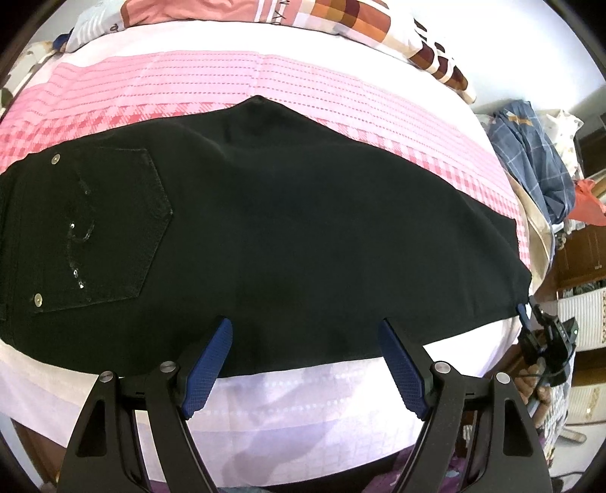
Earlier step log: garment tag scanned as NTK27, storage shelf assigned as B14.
### Depth reading at the pink checked bedsheet at column 227, row 76? No need to be exact.
207 mm or so.

### Which lies at the greater depth: the spot at column 242, row 262 or the spot at column 395, row 264?
The spot at column 395, row 264, by depth.

### how far away is the spot at column 283, row 396 from the camera in this shot
No need to be exact.
Close to 146 mm.

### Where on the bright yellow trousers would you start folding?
The trousers are black, not yellow

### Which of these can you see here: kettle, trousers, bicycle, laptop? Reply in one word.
Trousers

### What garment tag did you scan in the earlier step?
NTK27

### distance from camera to the spot at column 363, row 86? No need to be exact.
I'd estimate 277 mm.

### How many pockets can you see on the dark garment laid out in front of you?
One pocket

